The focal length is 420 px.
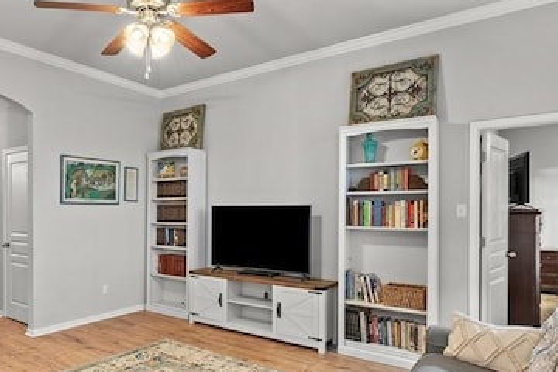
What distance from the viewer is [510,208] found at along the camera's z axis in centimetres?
462

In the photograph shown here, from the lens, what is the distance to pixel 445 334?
2540mm

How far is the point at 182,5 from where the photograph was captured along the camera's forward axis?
243 centimetres

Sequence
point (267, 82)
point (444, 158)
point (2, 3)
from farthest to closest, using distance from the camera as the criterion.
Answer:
point (267, 82)
point (444, 158)
point (2, 3)

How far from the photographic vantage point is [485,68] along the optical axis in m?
3.81

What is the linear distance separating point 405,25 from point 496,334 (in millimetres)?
2719

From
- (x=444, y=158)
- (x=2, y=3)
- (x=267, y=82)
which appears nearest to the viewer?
(x=2, y=3)

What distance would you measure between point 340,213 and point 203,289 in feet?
5.73

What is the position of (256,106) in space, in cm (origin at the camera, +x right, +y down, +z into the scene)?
(-29, -88, 490)

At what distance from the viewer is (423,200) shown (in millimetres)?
3875

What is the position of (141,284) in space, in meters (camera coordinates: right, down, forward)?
(-1.82, 1.30, 5.22)

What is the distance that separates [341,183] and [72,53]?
9.89 feet

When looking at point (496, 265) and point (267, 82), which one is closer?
point (496, 265)

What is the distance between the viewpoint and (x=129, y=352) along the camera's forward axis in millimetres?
3497

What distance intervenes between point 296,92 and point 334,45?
0.57m

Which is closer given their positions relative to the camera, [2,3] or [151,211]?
[2,3]

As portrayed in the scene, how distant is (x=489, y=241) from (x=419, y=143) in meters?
1.01

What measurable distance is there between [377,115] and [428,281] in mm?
1546

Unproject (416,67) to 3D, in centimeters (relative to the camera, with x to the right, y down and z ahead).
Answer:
(114, -100, 403)

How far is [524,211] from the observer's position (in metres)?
4.56

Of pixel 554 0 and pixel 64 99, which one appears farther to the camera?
pixel 64 99

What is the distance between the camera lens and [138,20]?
2610 mm

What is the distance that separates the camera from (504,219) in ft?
13.9
